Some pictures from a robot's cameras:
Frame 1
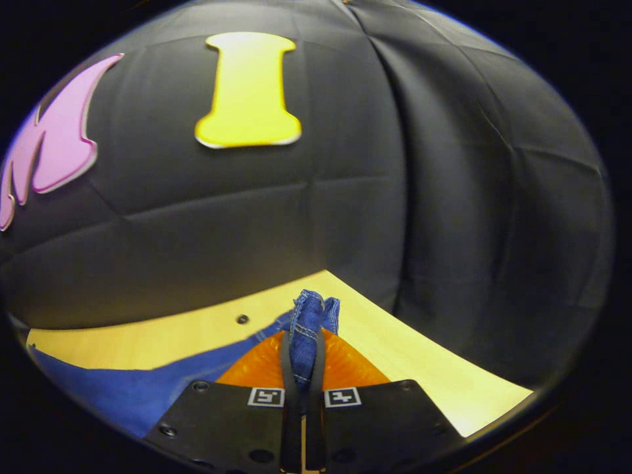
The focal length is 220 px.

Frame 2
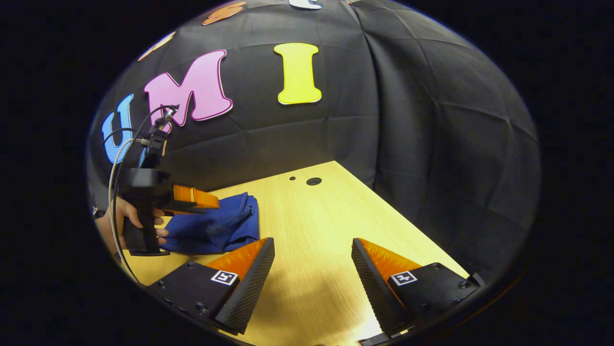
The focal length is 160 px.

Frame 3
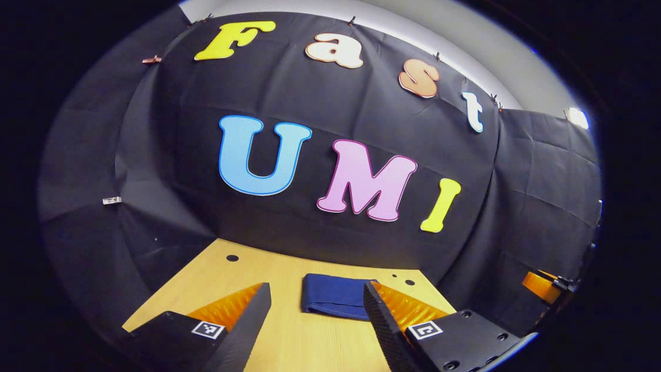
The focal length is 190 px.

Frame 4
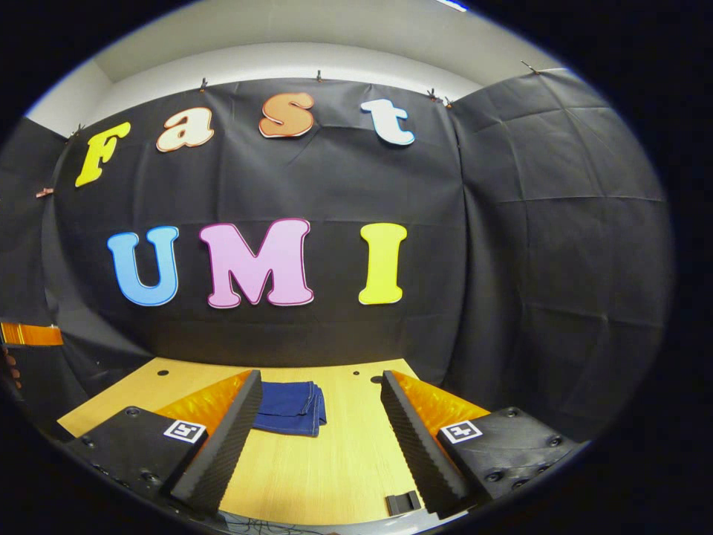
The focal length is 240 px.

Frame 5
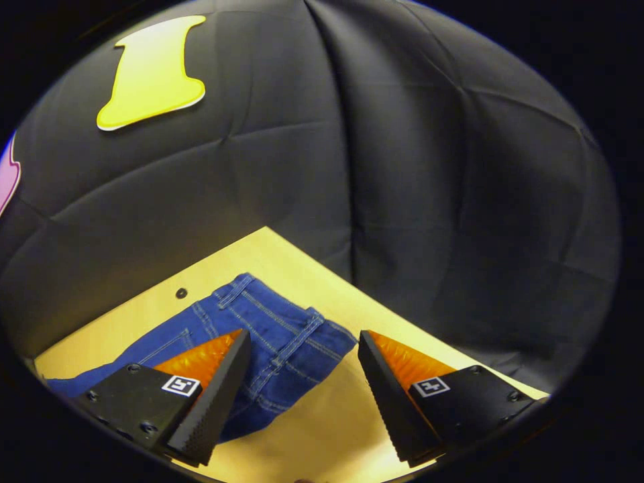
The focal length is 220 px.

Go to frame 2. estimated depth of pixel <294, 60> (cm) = 40.3
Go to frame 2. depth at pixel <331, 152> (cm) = 68.7
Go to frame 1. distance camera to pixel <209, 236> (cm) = 29.6
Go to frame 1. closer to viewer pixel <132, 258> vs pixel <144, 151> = pixel <144, 151>
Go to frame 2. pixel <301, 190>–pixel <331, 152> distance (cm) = 27.9
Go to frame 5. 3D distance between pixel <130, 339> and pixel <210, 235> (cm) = 26.3
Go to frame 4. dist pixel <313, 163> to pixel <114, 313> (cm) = 103.7
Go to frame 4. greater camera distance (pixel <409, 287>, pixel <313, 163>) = pixel <409, 287>
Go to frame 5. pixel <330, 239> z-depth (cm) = 55.9
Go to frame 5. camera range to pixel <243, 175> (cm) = 33.5
